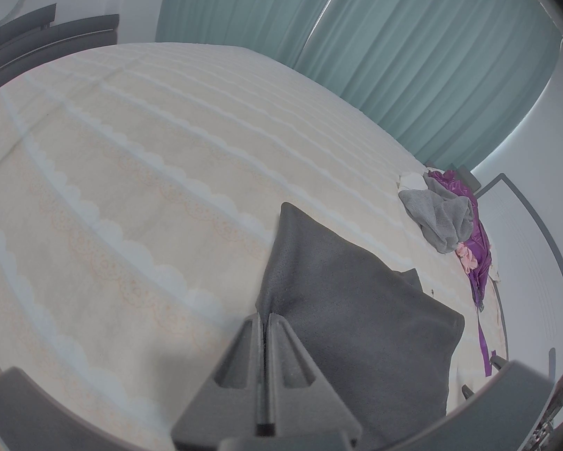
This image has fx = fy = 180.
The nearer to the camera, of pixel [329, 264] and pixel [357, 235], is pixel [329, 264].
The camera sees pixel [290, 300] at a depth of 12.2 cm.
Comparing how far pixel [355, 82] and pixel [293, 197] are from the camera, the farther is pixel [355, 82].
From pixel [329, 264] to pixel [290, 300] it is 5.3 cm.
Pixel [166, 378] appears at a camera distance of 6.9 cm.
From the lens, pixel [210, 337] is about 9.5 cm away.
